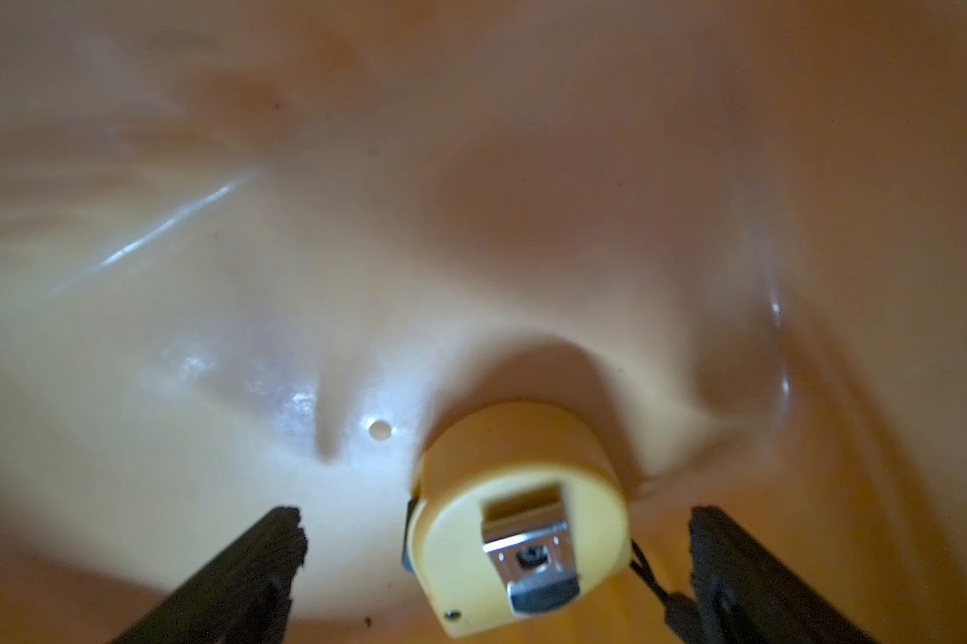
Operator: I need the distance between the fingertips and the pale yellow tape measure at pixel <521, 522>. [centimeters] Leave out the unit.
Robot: 1.2
